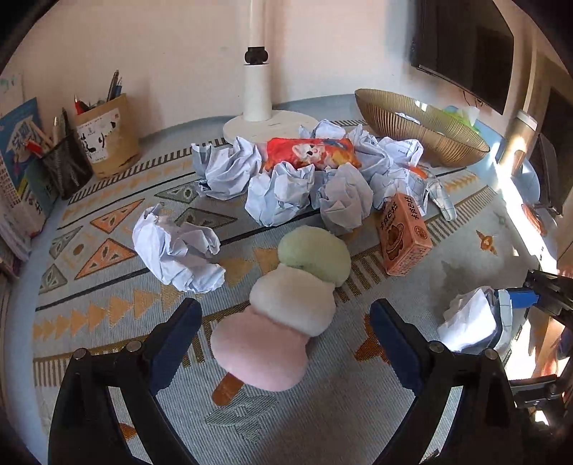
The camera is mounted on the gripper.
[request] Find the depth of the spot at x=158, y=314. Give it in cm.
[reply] The depth is 13.5 cm.
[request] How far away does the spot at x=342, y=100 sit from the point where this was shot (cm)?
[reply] Roughly 43.2 cm from the viewpoint.
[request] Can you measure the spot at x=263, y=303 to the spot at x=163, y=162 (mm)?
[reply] Approximately 276 mm.
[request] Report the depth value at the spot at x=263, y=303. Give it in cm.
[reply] That's 11.8 cm.
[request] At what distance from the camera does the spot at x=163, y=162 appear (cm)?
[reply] It's 27.8 cm away.
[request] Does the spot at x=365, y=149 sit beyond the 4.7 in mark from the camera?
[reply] yes
